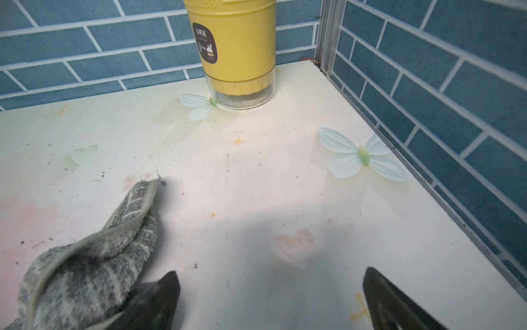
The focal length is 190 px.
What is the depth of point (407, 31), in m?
0.246
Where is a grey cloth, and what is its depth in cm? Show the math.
Pixel: (79, 280)
Opposite edges: (72, 244), (119, 307)
Size in the image = sqrt((119 - 72)^2 + (307 - 244)^2) = 79 px
Real size: about 5.2 cm
Distance from the camera = focal length * real size / size in the image = 190 * 5.2 / 79 = 12.5 cm
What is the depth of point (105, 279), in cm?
12.5
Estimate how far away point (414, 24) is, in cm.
23.5
